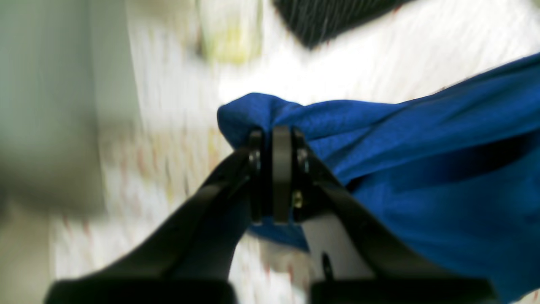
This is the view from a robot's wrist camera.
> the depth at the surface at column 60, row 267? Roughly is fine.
The depth is 27 cm.
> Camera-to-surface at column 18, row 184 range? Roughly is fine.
About 32 cm.
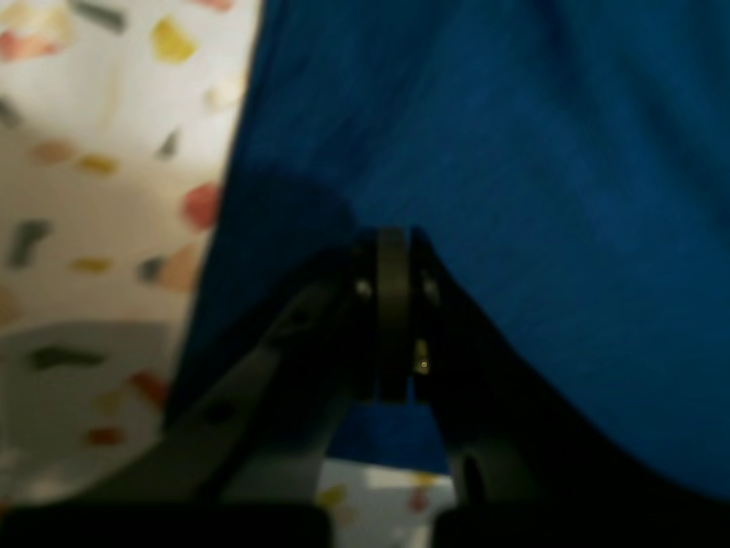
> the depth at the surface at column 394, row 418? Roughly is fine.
The depth is 14 cm.
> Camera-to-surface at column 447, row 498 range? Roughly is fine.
About 14 cm.
